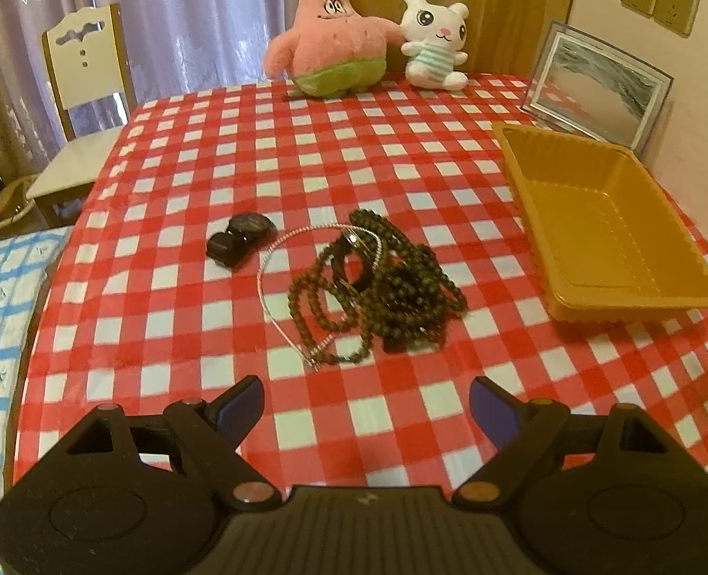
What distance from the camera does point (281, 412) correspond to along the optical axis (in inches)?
10.36

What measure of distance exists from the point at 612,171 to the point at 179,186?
55.2 cm

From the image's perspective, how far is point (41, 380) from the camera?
0.259 meters

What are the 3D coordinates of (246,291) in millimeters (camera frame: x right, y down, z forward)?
(-94, 4, 330)

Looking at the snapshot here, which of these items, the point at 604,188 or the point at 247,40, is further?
the point at 247,40

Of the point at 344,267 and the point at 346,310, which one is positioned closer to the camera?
the point at 346,310

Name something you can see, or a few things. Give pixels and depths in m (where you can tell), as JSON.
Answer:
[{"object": "chair", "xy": [87, 79], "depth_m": 1.061}, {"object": "thin silver chain", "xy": [260, 272]}, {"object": "empty yellow tray", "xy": [532, 166], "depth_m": 0.425}, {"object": "black watch", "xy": [239, 236], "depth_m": 0.346}, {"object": "white bunny plush", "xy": [437, 38], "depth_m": 0.519}, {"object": "pink star plush", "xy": [325, 38], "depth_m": 0.476}]

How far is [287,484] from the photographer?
230 mm

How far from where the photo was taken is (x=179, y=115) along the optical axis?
54.6 cm

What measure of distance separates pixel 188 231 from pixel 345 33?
1.198 ft

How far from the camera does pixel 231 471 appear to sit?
0.066m

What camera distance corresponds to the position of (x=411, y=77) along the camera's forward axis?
21.68 inches

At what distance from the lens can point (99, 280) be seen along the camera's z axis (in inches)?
13.06

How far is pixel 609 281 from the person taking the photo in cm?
33.6

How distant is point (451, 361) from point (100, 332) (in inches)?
12.10

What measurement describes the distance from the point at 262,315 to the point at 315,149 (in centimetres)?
25.7

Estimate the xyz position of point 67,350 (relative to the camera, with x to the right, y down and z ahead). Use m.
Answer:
(-0.265, 0.058, 0.281)

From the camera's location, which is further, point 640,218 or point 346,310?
point 640,218
